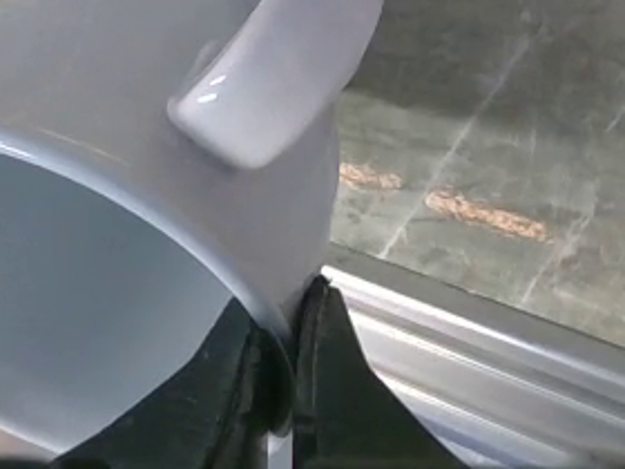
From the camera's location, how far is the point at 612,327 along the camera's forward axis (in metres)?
0.223

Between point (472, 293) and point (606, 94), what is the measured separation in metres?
0.084

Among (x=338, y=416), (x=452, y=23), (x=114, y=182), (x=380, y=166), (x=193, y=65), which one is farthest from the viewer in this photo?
(x=380, y=166)

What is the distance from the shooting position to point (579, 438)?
262 millimetres

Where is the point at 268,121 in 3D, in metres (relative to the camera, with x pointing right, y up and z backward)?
(-0.006, 0.016, -0.122)

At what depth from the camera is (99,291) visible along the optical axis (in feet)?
0.568

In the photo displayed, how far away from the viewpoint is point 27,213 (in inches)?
6.55

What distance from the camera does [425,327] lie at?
0.261 meters

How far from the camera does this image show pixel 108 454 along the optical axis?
0.259 ft

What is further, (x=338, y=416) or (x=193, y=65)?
(x=193, y=65)

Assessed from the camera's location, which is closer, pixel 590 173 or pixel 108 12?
pixel 108 12

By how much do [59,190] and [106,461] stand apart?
3.97 inches

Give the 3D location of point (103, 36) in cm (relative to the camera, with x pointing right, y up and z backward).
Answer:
(-3.1, 3.0, -13.0)

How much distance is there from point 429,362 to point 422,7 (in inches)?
4.87

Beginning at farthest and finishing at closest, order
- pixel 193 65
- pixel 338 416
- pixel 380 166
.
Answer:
pixel 380 166, pixel 193 65, pixel 338 416

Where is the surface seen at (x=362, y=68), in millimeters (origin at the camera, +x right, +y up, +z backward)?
(12, 39, -205)

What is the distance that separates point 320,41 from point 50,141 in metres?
0.042

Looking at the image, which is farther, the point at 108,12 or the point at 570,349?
the point at 570,349

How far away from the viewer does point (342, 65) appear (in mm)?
132

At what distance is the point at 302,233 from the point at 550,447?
166 millimetres

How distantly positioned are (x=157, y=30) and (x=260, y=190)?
3.0 centimetres

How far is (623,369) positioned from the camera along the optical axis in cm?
23.1

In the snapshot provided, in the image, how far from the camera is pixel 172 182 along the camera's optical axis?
0.380 feet
